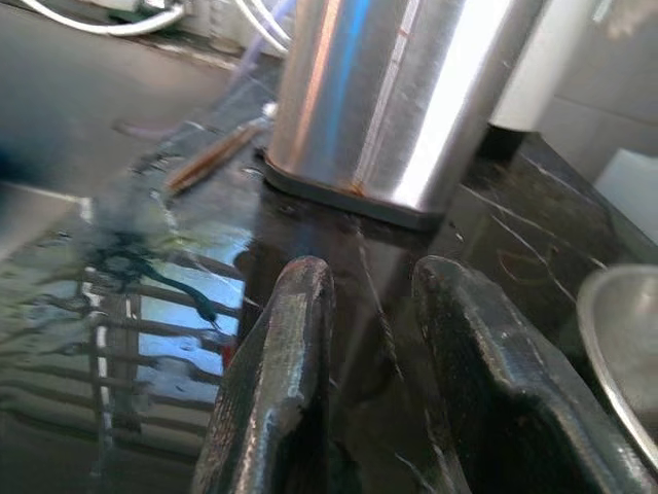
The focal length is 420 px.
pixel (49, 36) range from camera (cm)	44.0
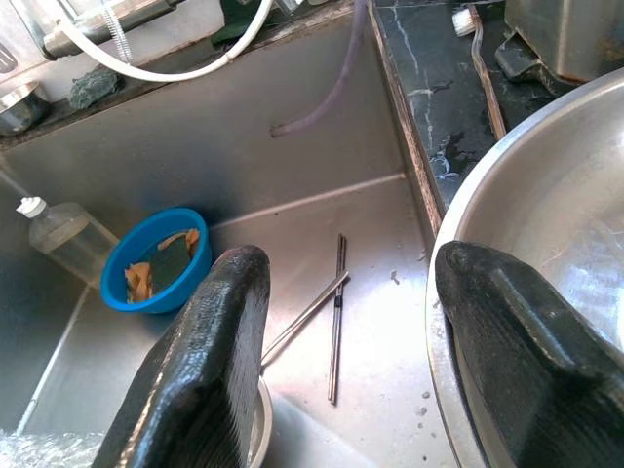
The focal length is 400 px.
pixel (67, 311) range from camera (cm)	57.8
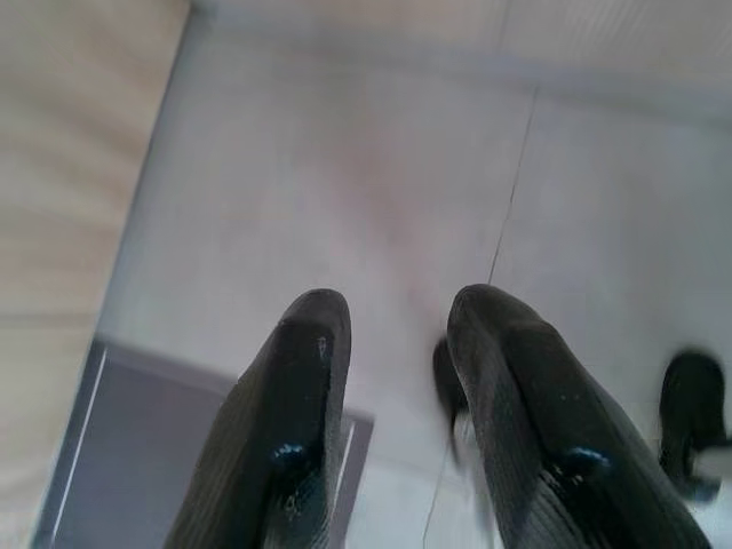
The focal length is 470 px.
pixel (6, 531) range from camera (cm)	64.7
